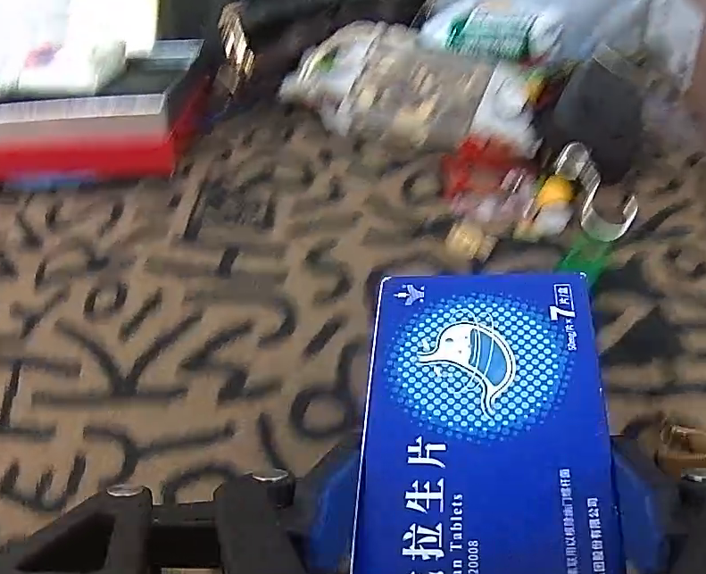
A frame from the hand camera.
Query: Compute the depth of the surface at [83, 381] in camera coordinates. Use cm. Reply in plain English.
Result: Looking through the camera, the surface at [83, 381] is about 24.1 centimetres away.
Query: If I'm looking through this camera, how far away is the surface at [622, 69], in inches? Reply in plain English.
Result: The z-distance from the camera to the surface at [622, 69] is 15.7 inches.
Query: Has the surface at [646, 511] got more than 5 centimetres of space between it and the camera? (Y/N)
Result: Y
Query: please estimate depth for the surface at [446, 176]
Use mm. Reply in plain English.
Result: The surface at [446, 176] has a depth from the camera of 315 millimetres.
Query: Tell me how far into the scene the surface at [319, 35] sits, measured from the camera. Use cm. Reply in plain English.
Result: In camera coordinates, the surface at [319, 35] has a depth of 35.1 centimetres.
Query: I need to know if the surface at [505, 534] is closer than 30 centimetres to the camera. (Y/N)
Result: Y
